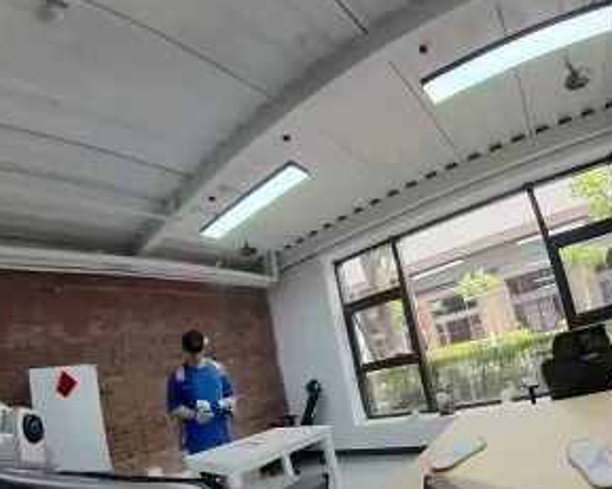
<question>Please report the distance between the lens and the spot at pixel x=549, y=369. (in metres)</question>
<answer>1.3</answer>
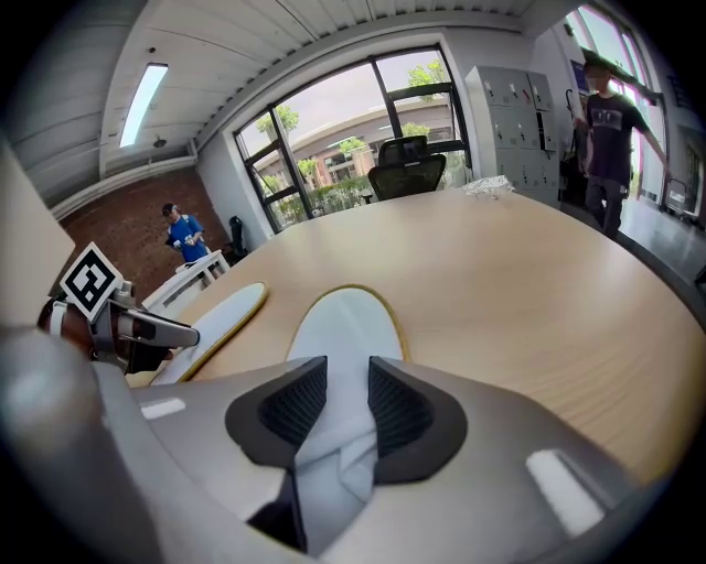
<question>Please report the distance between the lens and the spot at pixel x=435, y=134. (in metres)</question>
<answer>1.7</answer>
